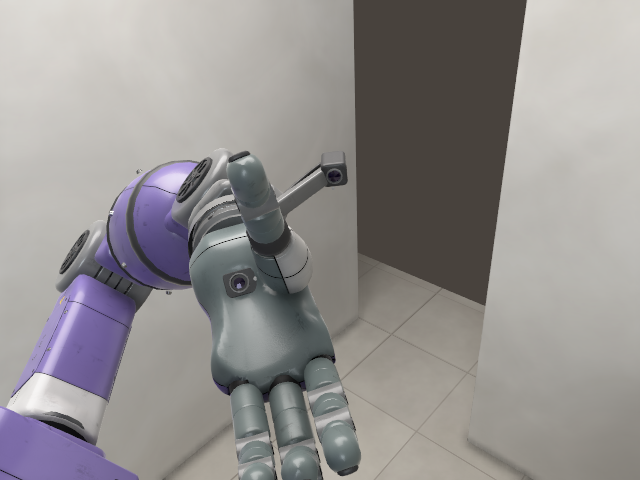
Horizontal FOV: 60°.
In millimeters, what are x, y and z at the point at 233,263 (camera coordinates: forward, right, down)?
(321, -50, 13)

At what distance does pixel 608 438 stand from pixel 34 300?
4.809ft

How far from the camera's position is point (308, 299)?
0.314 metres

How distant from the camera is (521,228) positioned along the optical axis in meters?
1.371

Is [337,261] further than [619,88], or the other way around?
[337,261]

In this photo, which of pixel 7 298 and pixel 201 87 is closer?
pixel 7 298

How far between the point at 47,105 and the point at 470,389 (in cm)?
164.7

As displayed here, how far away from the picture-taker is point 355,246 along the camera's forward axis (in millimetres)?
2211

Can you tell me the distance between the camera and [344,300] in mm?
2280

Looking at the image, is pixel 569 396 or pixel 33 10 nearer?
pixel 33 10

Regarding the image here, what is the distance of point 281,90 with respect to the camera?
1633 mm

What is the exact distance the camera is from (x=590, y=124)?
3.795ft

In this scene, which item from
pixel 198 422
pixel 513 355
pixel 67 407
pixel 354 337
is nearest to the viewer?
pixel 67 407

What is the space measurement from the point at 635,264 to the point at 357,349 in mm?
1226

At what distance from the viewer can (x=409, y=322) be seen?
2376mm

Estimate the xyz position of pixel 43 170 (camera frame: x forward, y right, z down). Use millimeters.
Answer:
(1183, -584, -147)

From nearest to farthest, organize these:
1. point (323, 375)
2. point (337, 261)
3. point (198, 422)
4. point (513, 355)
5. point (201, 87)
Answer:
point (323, 375) < point (201, 87) < point (513, 355) < point (198, 422) < point (337, 261)

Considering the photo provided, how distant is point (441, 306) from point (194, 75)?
1529 millimetres

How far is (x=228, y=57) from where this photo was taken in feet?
4.761

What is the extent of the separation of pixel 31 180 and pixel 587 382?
55.30 inches

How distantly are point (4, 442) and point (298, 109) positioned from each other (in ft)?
4.756

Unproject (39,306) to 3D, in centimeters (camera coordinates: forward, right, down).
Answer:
(127.5, -63.9, 15.2)

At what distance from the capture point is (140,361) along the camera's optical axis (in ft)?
5.109
